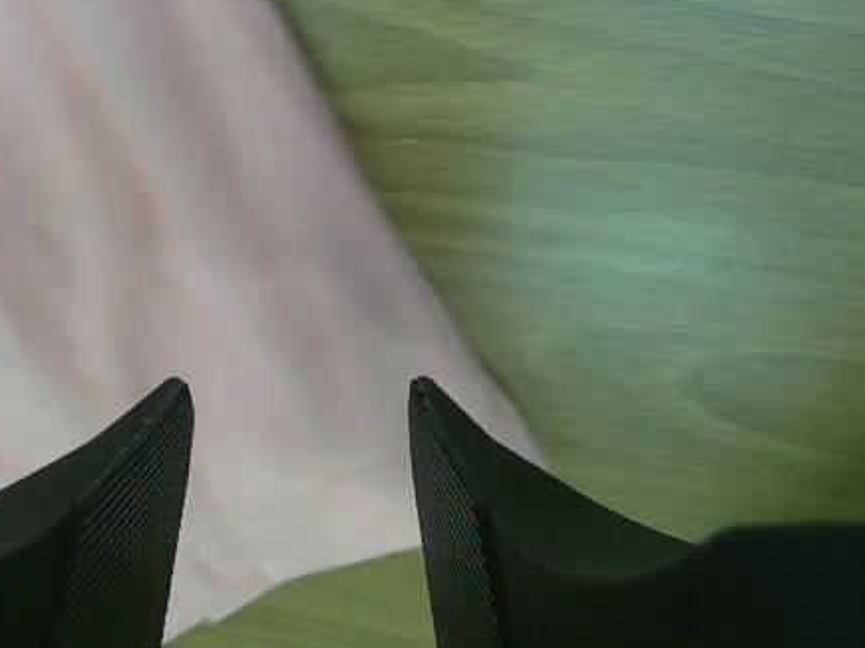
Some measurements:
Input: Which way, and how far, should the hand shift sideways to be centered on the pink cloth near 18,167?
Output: 2.8 inches left.
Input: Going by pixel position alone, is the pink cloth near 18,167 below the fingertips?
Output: No.
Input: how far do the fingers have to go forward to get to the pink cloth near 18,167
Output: 2.7 inches.
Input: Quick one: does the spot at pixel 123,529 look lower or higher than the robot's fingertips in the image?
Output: Lower.
